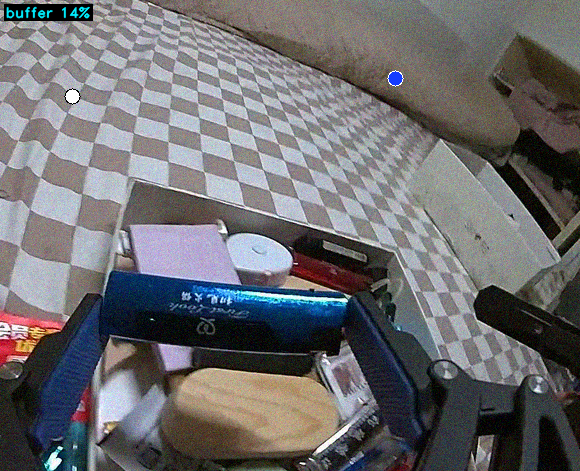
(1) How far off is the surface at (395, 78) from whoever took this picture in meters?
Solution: Around 0.971 metres.
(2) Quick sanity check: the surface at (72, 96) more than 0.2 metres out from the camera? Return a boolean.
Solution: true
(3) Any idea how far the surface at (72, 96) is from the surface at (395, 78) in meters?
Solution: Close to 0.922 metres.
